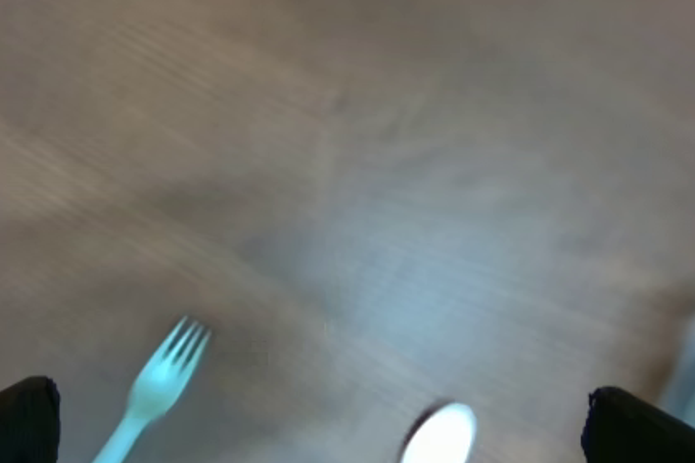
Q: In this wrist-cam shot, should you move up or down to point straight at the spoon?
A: Down
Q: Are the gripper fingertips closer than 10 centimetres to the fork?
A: No
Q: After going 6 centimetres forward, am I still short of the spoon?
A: Yes
